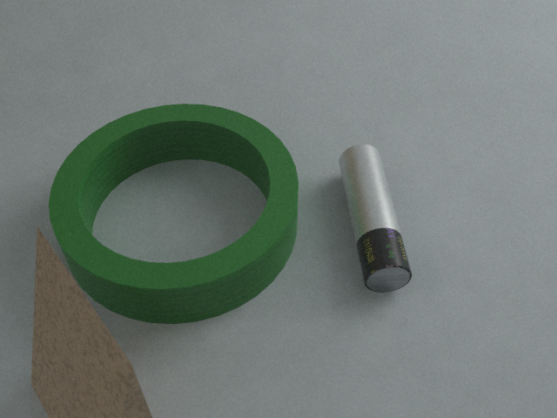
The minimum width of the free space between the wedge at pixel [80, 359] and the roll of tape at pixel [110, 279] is 1.5 cm.
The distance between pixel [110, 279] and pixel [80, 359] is 4.9 cm.
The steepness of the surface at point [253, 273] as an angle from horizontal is 90 deg.
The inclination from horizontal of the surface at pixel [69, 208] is 0 deg.
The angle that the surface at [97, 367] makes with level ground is 71 deg.
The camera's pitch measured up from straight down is 40 deg.
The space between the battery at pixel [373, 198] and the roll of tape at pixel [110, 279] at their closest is 2.1 cm.
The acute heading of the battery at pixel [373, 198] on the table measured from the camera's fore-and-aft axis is 5 deg.
